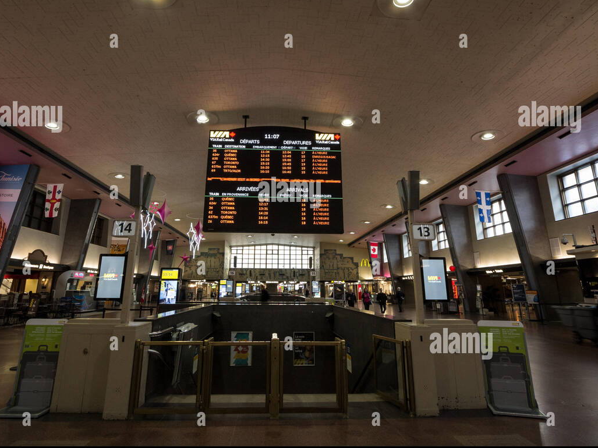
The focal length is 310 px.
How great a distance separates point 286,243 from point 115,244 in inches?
651

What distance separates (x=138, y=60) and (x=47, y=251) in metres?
13.6

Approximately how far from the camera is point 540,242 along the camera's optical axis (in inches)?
524

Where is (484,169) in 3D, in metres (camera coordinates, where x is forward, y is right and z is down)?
(11.87, 6.98, -2.06)

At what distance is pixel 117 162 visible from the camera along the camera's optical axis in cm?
1103

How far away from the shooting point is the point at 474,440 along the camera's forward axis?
293 centimetres

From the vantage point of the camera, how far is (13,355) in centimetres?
663

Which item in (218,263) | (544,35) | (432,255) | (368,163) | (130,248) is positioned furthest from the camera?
(218,263)

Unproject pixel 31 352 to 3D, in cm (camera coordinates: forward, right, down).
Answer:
(371, -329, 157)

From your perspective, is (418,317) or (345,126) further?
(345,126)

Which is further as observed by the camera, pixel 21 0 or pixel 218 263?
pixel 218 263

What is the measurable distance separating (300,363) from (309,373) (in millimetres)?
373

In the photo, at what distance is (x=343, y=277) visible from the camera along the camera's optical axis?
1270 inches

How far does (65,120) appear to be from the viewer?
812cm

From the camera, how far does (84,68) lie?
6123mm

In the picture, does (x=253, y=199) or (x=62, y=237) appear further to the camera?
(x=62, y=237)

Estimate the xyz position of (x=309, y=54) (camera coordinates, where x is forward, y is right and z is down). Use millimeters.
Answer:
(5840, 188, -3228)

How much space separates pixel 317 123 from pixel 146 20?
4.52 meters

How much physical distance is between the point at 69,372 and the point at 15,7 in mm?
5593

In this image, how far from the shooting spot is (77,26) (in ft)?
16.7

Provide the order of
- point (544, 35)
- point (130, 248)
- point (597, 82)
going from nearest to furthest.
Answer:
point (130, 248)
point (544, 35)
point (597, 82)

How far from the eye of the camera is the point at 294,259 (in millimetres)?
34807

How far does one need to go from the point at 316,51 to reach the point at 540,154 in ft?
31.7
